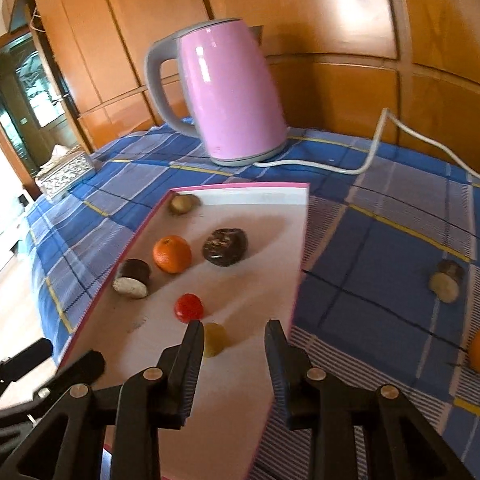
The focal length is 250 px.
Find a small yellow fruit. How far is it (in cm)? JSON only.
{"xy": [217, 338], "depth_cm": 18.4}
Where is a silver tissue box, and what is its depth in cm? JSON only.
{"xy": [67, 172], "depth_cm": 54.2}
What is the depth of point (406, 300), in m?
0.178
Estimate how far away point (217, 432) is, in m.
0.144
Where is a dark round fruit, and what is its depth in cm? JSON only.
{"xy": [225, 241], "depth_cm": 23.2}
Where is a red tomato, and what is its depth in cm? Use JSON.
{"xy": [189, 306], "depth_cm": 19.7}
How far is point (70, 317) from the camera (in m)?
0.250
